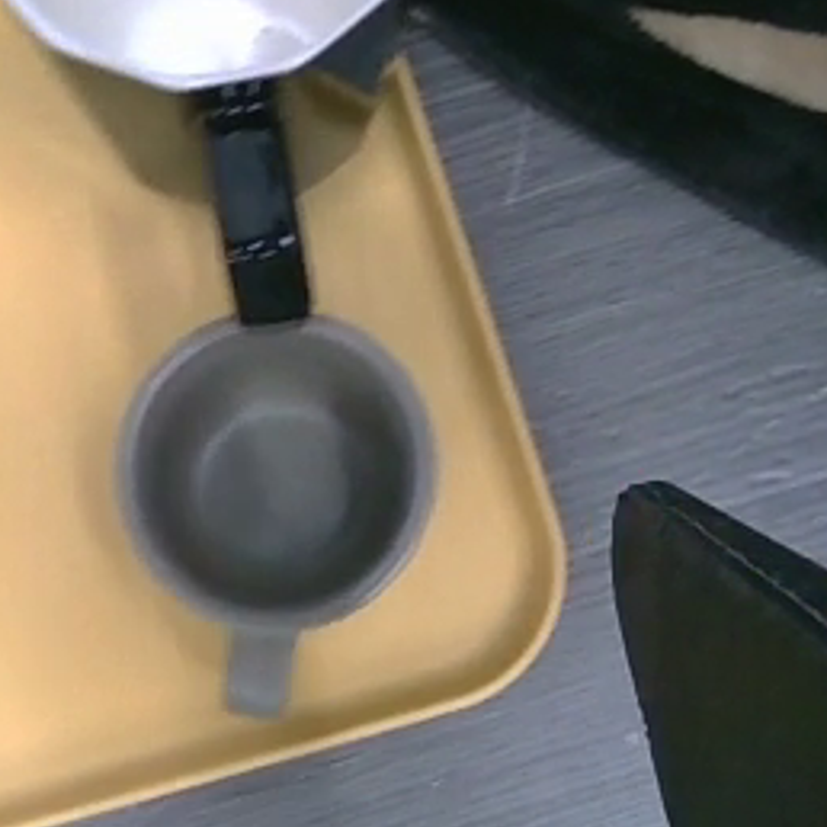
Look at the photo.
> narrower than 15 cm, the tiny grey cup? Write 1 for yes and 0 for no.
1
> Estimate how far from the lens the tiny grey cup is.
30 cm
